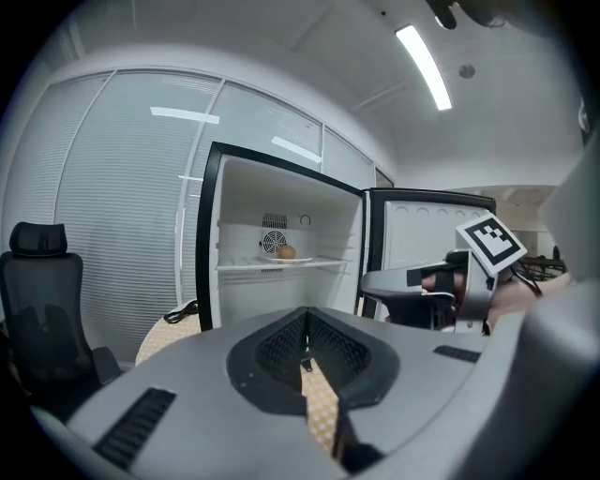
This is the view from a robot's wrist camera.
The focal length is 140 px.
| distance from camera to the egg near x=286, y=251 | 36.9 centimetres. |
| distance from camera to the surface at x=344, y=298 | 42.6 centimetres. |
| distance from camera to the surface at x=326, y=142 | 137.8 centimetres. |
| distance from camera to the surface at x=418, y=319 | 10.6 centimetres. |
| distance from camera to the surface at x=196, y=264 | 19.0 centimetres. |
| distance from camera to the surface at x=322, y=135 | 132.7 centimetres. |
